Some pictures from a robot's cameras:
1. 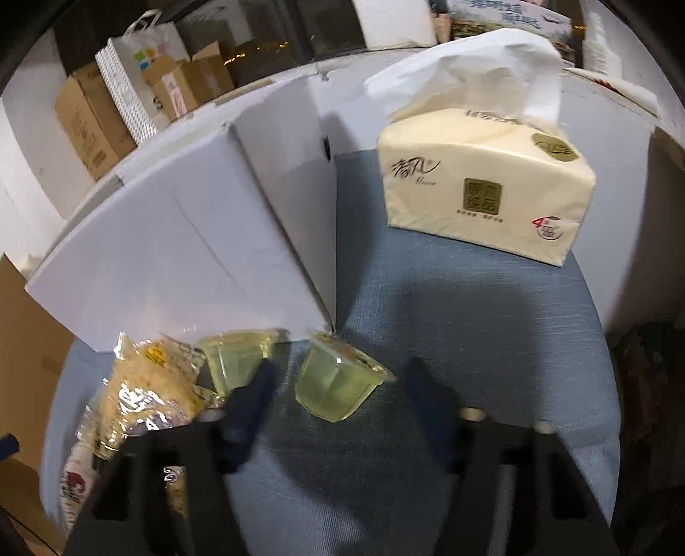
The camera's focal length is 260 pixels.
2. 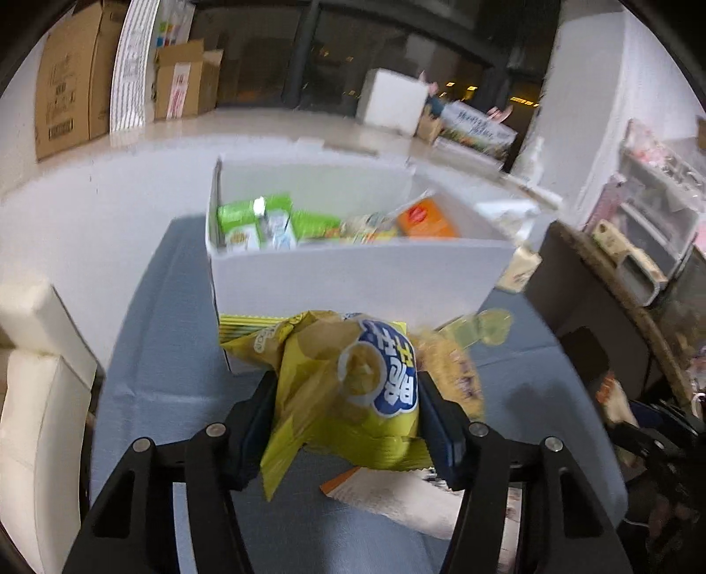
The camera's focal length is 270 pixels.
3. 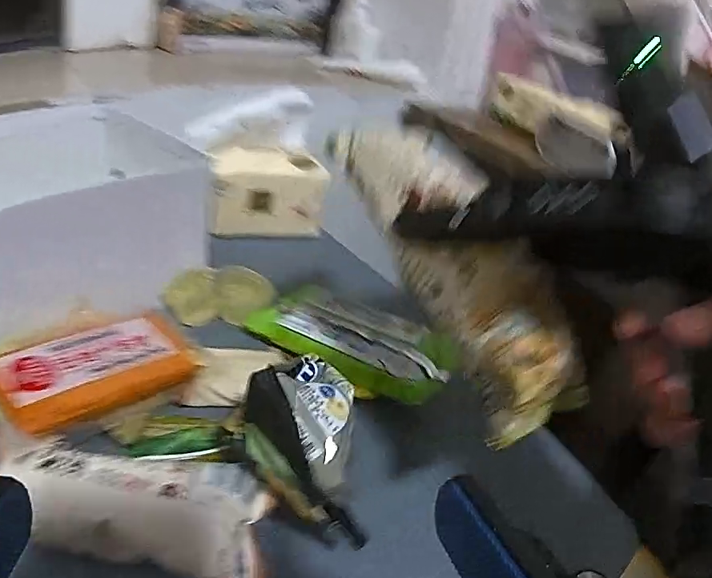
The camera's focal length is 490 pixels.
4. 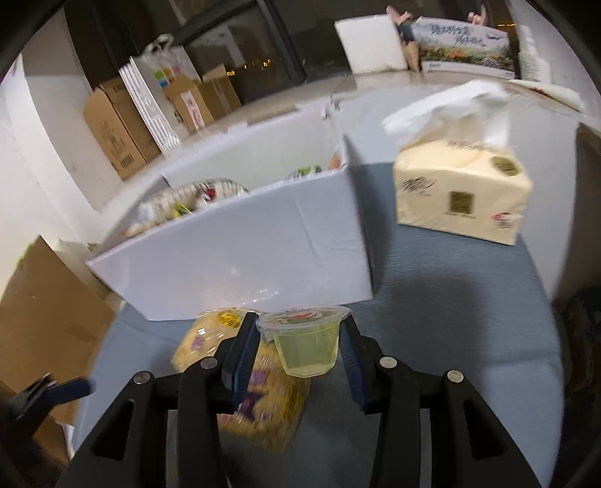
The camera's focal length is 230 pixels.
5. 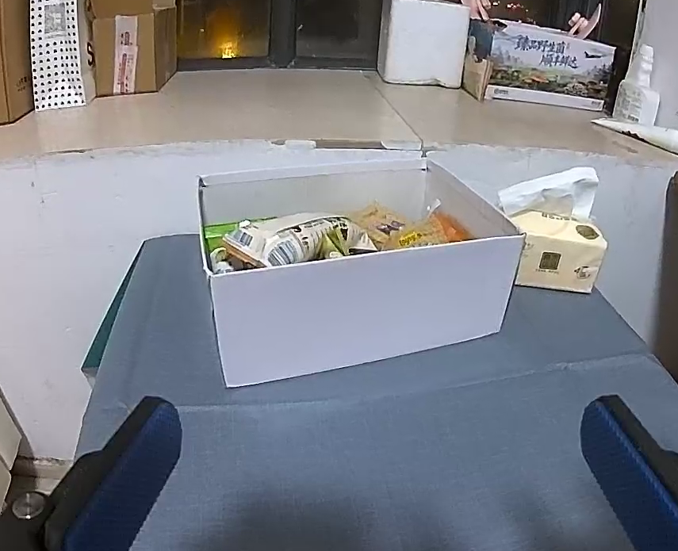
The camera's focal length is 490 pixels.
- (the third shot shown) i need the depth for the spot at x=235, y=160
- about 453 mm
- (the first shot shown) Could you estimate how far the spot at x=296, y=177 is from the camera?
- about 113 mm
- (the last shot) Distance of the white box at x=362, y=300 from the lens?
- about 408 mm
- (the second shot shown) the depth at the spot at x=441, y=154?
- about 529 mm
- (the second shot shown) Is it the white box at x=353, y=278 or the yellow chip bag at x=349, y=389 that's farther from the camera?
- the white box
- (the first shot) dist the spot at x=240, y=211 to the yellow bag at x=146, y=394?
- about 116 mm
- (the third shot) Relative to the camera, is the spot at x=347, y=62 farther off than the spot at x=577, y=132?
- yes
